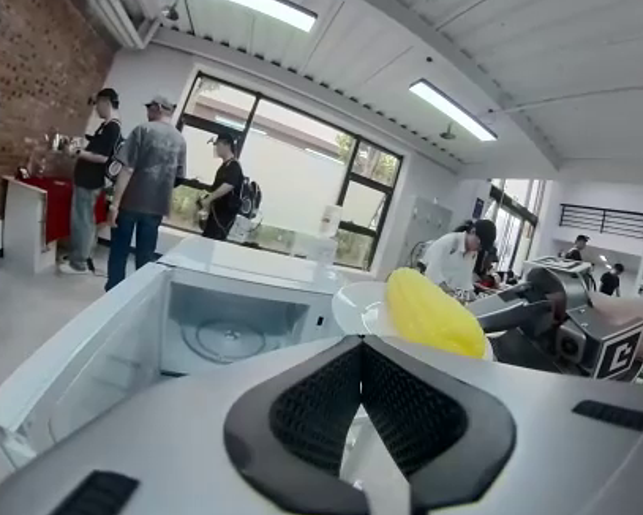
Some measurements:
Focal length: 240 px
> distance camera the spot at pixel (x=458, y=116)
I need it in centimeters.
180.1 cm.
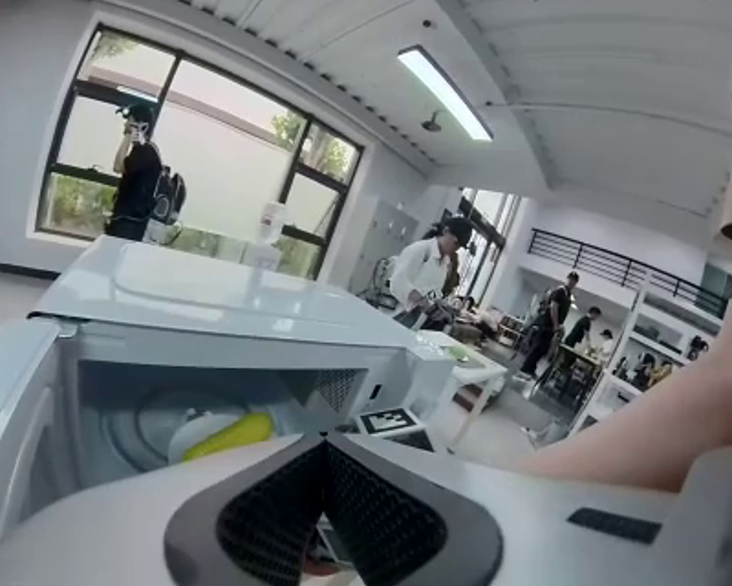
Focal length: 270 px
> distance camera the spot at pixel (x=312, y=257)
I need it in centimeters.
392.0 cm.
